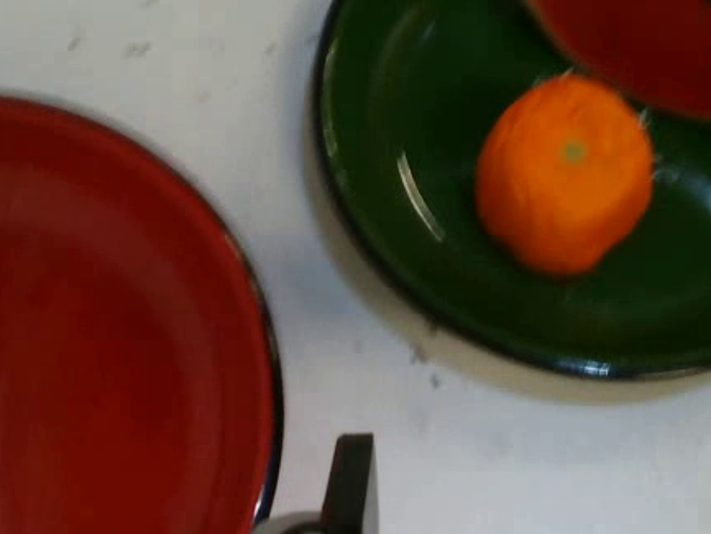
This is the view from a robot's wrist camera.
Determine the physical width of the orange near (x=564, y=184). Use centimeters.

Probably around 7 centimeters.

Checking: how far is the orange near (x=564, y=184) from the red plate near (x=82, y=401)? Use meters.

My estimate is 0.19 meters.

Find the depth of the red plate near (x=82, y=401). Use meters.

0.36 meters from the camera.

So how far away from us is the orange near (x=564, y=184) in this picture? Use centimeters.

Depth: 35 centimeters.

